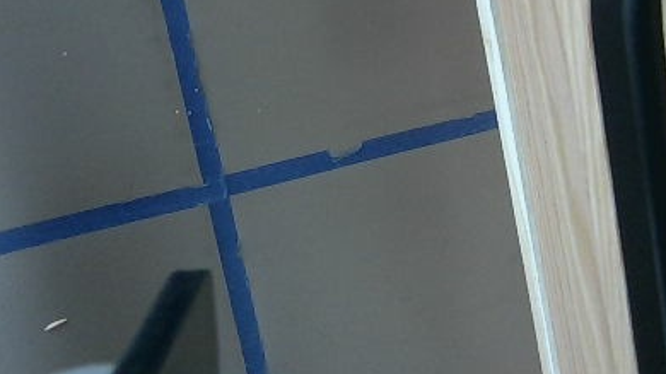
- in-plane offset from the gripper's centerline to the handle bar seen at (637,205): right 31mm / up 24mm
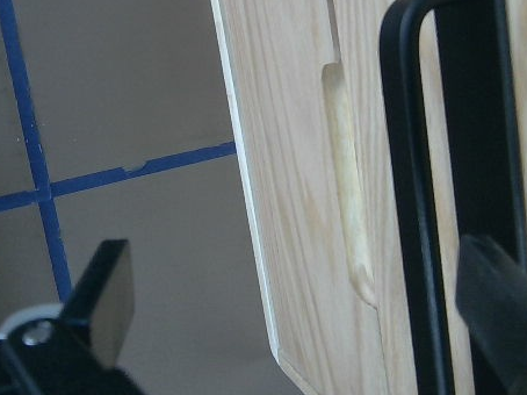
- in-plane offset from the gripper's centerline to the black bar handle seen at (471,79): right 60mm / up 48mm
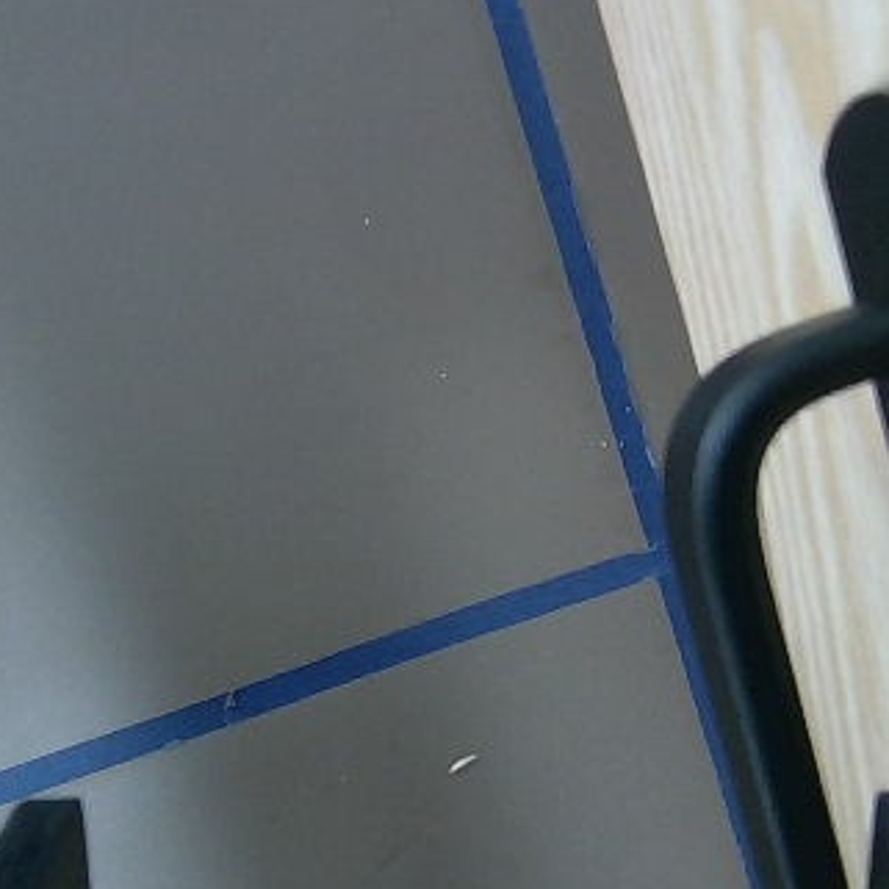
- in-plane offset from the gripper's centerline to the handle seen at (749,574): right 28mm / up 35mm
